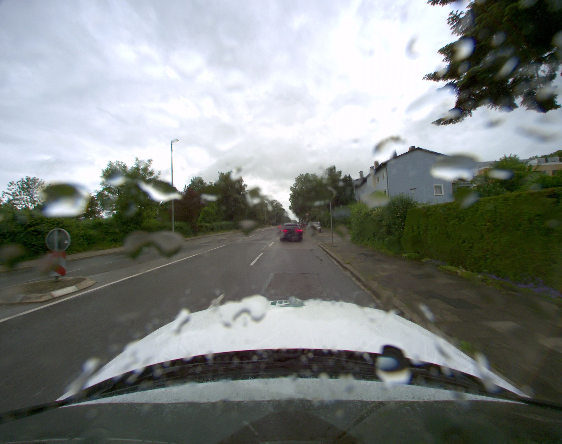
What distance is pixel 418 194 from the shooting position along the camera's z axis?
28414 millimetres

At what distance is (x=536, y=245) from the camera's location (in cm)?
361

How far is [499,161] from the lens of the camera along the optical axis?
961 inches

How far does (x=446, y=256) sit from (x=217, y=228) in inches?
1456

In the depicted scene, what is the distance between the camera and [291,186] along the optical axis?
117ft

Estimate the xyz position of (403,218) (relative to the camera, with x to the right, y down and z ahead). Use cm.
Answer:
(453, -9, 804)

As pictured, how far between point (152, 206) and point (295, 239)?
14.1 m

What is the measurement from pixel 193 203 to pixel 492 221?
30.0 metres

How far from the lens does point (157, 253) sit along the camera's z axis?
1117 centimetres

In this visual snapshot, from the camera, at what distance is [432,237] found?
625 centimetres

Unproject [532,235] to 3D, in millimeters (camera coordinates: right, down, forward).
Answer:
(4314, 256, 3661)

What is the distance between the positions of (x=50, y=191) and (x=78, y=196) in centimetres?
413

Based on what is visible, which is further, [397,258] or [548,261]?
[397,258]

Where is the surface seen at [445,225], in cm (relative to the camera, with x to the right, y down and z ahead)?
(437, 14, 572)

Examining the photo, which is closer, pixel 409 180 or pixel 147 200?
pixel 147 200

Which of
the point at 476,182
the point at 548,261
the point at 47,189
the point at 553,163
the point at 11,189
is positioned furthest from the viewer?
the point at 553,163

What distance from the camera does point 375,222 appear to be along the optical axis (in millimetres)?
9718

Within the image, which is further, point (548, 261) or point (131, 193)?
point (131, 193)

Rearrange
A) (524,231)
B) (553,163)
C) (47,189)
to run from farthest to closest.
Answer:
(553,163) > (47,189) > (524,231)

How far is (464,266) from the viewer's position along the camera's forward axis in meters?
5.33

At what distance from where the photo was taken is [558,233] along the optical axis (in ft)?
11.0

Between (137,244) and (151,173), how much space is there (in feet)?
19.9

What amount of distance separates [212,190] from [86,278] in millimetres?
45651
